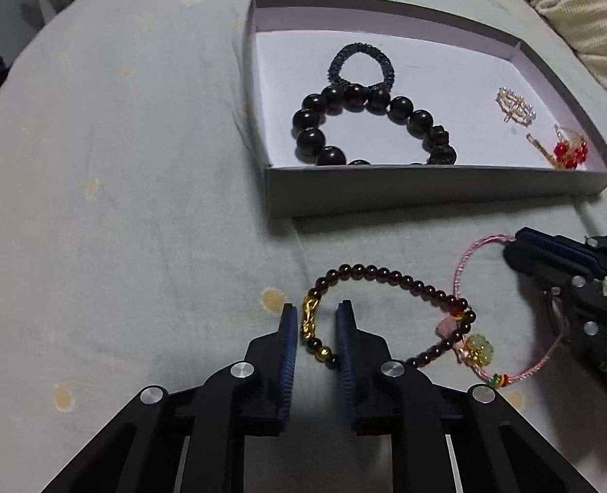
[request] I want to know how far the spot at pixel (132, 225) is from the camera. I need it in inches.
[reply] The camera is 5.1 inches from the spot at pixel (132, 225).
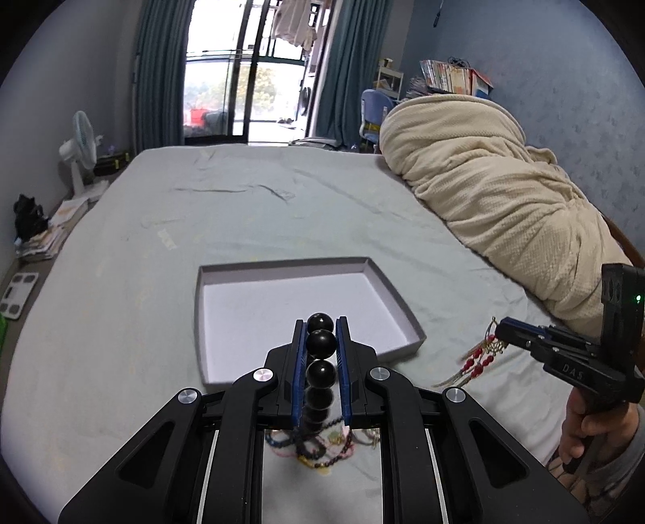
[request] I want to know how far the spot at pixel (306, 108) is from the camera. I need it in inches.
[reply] The camera is 115.5 inches from the spot at pixel (306, 108).
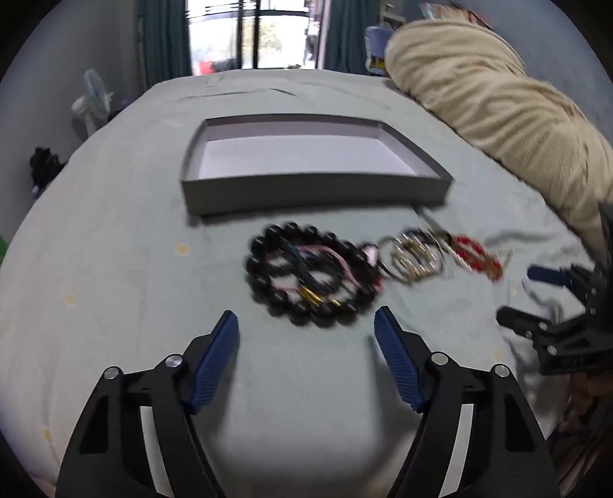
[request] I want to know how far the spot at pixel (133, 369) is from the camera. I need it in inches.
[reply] The camera is 3.9 inches from the spot at pixel (133, 369).
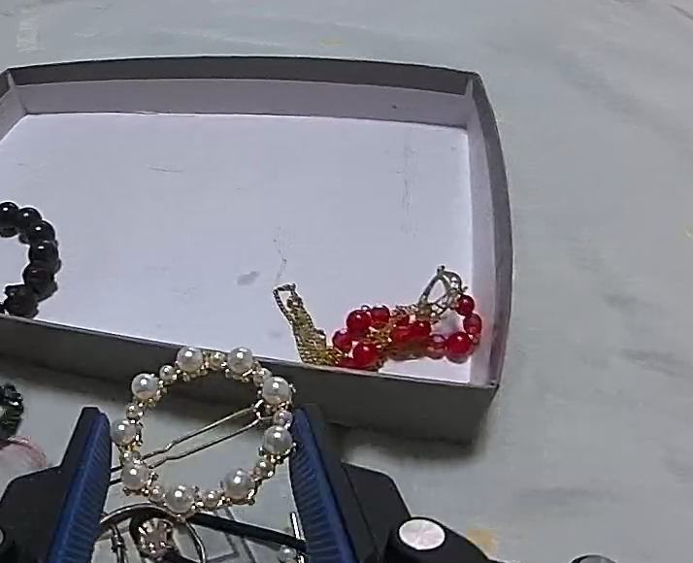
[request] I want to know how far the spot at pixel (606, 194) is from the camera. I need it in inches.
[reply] The camera is 11.0 inches from the spot at pixel (606, 194).
